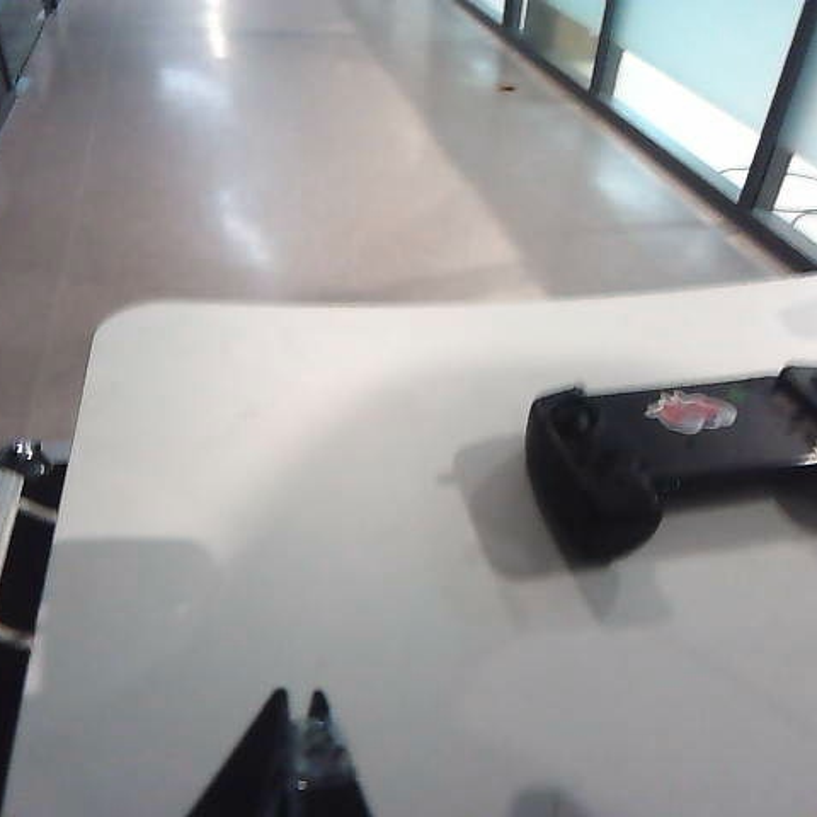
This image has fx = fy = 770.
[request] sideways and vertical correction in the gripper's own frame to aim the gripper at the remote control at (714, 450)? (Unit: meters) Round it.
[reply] 0.20 meters to the right / 0.15 meters down.
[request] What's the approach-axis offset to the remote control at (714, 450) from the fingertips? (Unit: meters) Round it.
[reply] Roughly 0.31 meters.
